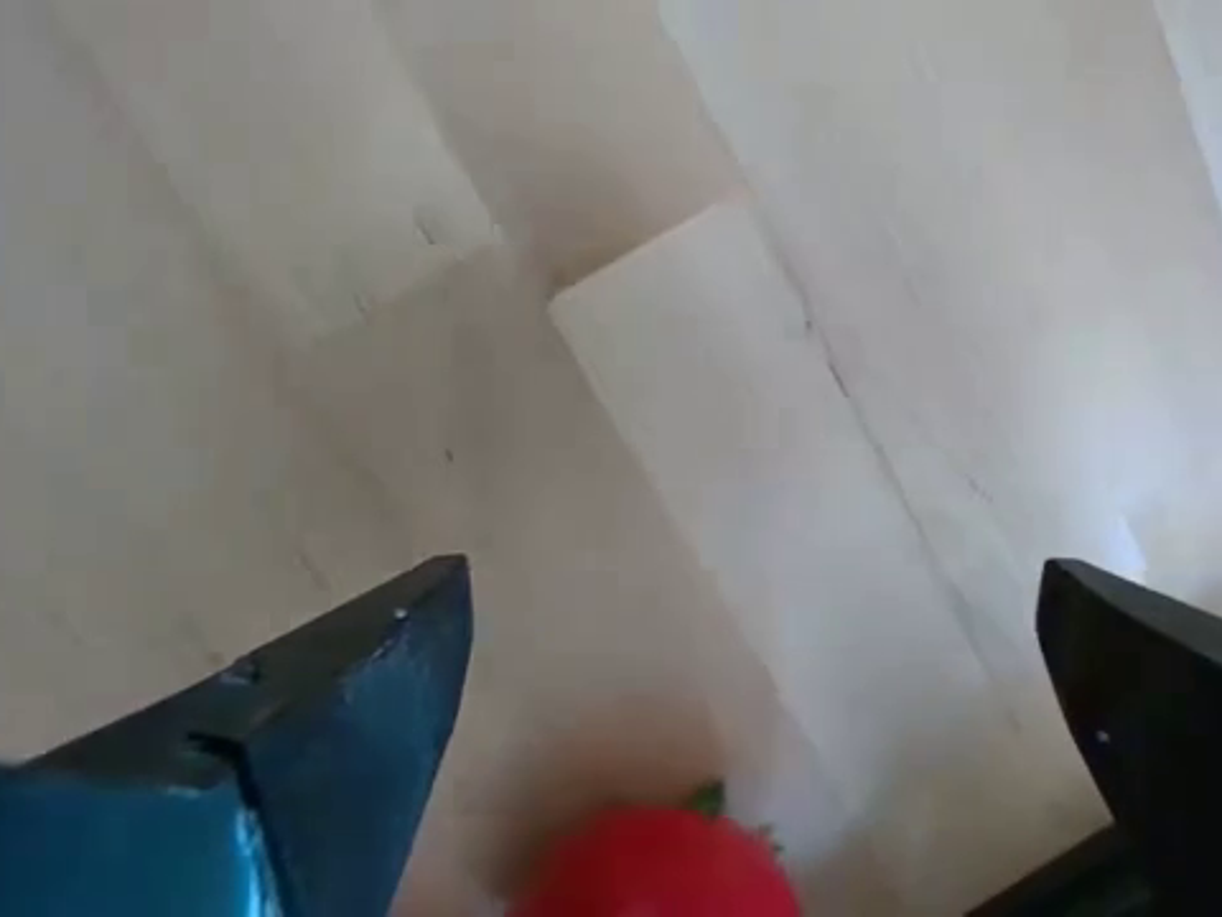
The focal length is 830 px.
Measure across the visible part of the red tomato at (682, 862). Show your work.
Real size ≈ 4.9 cm
Edge pixels: (543, 862), (775, 862)
Size in the image = 775 − 543 = 232 px
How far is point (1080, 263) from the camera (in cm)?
17.6
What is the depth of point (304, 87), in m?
0.151
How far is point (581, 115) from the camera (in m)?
0.158
